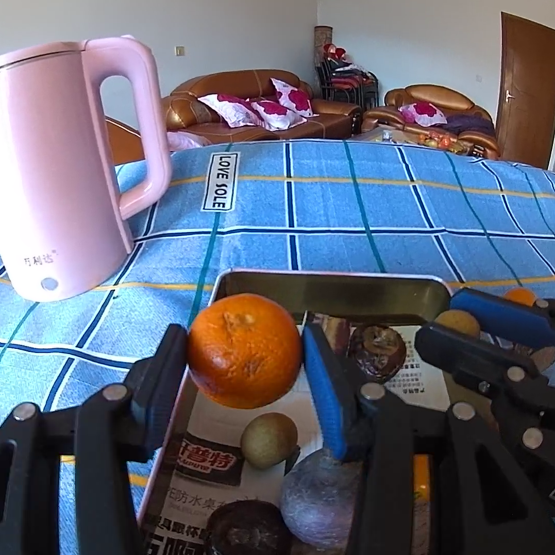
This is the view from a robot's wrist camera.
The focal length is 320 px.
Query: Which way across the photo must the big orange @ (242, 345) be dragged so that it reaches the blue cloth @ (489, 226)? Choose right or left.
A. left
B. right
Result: B
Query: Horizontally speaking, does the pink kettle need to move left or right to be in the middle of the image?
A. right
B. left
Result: A
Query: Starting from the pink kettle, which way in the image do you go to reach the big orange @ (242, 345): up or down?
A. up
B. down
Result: B
